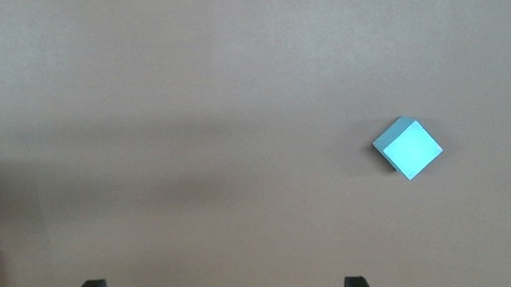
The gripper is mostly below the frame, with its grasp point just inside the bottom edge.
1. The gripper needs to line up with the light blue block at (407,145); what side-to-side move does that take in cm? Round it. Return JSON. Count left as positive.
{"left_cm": -22}
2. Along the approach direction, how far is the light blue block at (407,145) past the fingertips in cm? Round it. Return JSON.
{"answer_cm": 38}
